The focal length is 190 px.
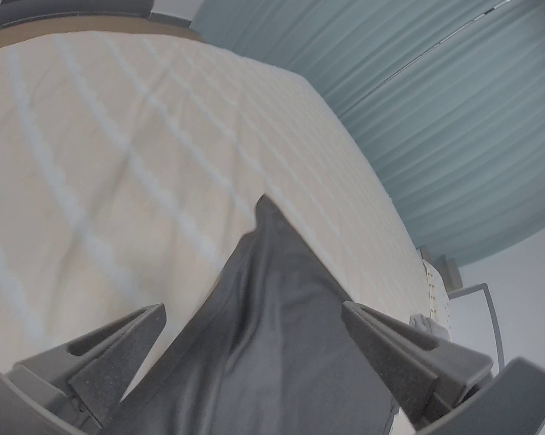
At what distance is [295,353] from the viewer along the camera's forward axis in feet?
0.63

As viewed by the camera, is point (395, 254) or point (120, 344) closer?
point (120, 344)

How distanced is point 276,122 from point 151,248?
0.37 meters

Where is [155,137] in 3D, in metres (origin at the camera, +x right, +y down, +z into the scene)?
(-0.131, -0.092, 0.184)

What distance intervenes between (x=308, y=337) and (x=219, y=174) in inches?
9.10

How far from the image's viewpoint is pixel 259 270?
7.84 inches

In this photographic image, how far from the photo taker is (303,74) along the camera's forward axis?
1.19 meters

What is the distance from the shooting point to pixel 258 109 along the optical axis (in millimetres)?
377

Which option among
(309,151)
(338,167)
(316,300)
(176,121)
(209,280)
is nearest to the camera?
(209,280)

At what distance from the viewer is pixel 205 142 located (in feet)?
0.77

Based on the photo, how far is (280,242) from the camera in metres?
0.24

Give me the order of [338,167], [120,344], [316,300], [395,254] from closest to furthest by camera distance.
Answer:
[120,344], [316,300], [338,167], [395,254]

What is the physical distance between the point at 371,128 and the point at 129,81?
1.42 meters

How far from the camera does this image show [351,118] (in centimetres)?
121.8

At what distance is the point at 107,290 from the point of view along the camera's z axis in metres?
0.11

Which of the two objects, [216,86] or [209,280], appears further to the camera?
[216,86]

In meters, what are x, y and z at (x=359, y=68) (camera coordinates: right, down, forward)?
(0.604, -0.983, 1.021)

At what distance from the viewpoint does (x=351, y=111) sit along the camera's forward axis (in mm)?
1198

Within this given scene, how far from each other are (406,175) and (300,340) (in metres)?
1.49

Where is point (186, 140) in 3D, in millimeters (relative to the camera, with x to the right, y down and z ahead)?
(-105, -97, 214)

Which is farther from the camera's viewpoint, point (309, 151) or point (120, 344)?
point (309, 151)

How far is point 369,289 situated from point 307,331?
0.816 feet

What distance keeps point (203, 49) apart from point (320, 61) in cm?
112.7
